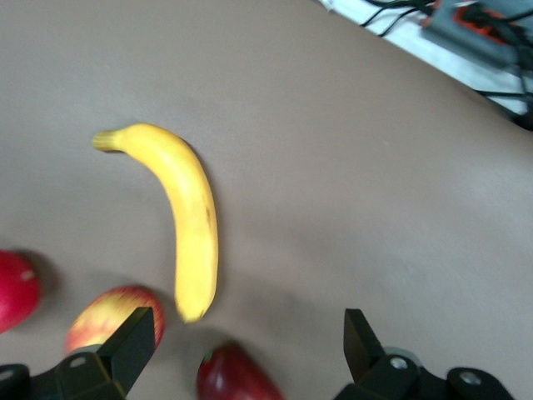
**vertical offset, wrist-cam image, gripper line to the banana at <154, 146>
Roughly is fine.**
Up by 101 millimeters.

**How far across, left or right, is the banana from the jaws? Roughly is fine.**
Left by 87 millimeters.

**How far are the tips of the gripper jaws from the apple at <19, 282>? Roughly is fine.**
About 218 millimeters.

